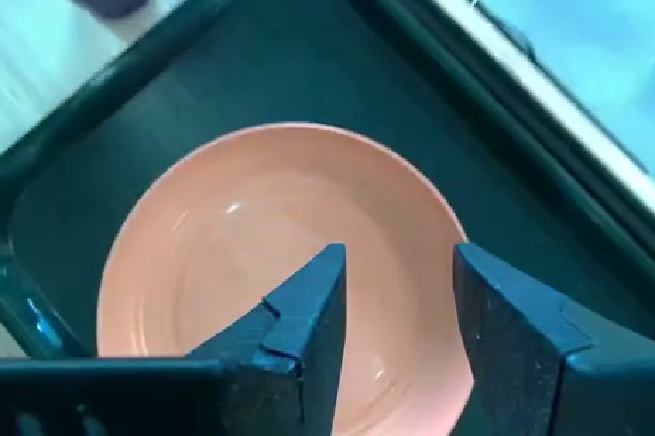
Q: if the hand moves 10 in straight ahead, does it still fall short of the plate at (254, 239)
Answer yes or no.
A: no
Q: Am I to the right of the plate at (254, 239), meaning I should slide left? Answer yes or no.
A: yes
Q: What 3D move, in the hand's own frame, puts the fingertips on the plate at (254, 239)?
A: left 3.4 in, down 3.8 in, forward 7.8 in
